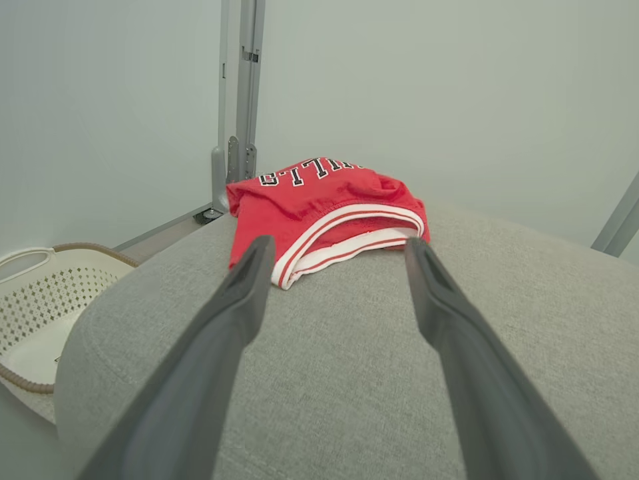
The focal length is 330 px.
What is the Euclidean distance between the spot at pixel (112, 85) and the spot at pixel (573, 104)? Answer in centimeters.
92.0 cm
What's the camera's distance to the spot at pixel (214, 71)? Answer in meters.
0.796 m
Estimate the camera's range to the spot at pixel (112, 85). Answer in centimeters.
59.7 cm
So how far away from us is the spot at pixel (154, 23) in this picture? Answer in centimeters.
61.4 cm
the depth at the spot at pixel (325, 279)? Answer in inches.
12.3 in
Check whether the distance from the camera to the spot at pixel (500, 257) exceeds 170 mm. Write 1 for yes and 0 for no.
1
